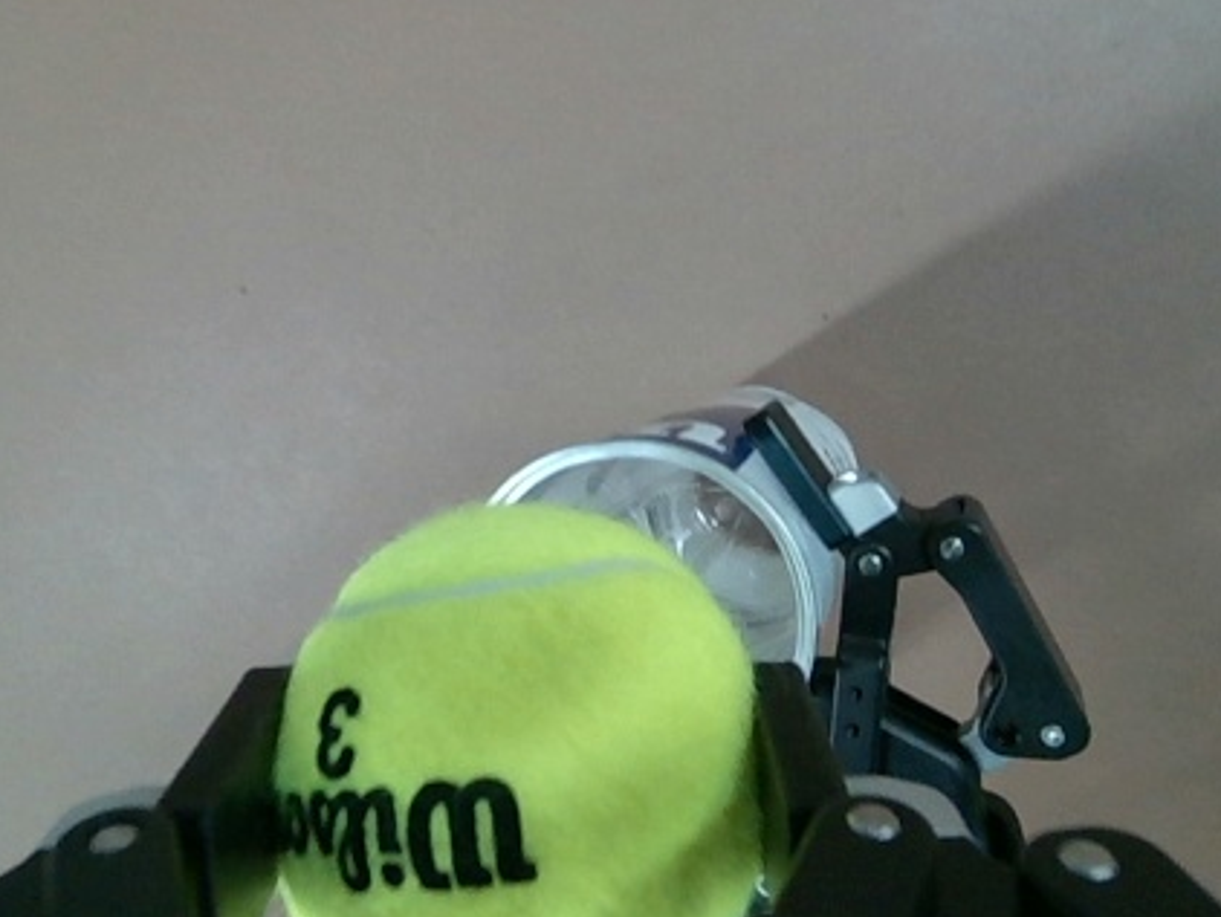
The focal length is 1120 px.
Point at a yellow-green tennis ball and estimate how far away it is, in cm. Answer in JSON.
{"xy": [519, 747], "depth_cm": 11.9}
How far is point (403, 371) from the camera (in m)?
0.463
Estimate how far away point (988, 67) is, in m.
0.404
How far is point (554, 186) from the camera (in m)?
0.443
